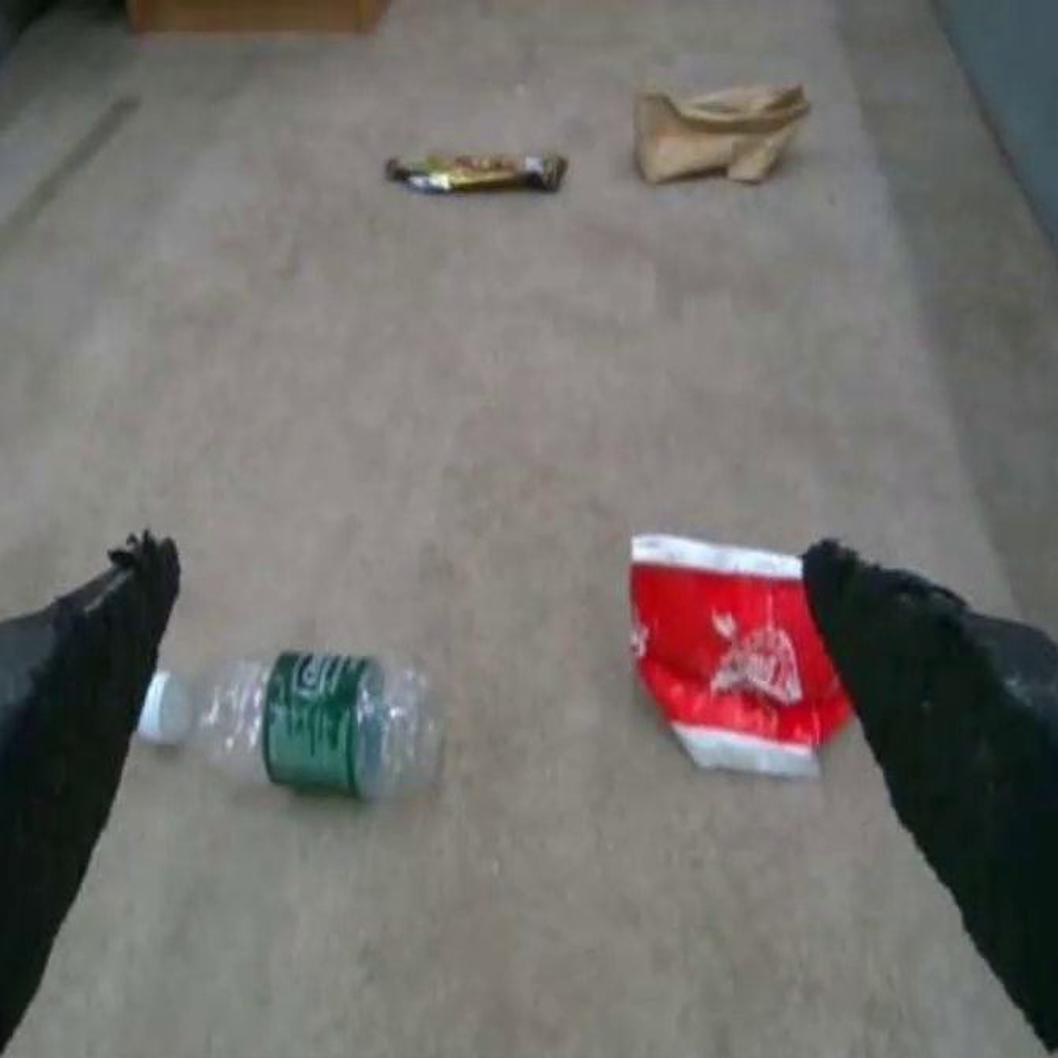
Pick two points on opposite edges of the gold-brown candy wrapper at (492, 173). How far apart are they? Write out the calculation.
Actual size ≈ 20.2 cm
Edge pixels: (387, 175), (565, 173)
Size in the image = √((565 - 387)² + (175 - 173)²) = 178 px
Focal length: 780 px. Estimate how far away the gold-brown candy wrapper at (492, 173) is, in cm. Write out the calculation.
Depth = focal length · actual size / size in the image = 780 · 20.2 / 178 = 88.5 cm
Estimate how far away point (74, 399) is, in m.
0.687
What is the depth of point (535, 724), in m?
0.471
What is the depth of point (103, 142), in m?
1.002
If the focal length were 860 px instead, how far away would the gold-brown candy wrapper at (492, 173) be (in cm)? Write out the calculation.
Depth = focal length · actual size / size in the image = 860 · 20.2 / 178 = 97.6 cm
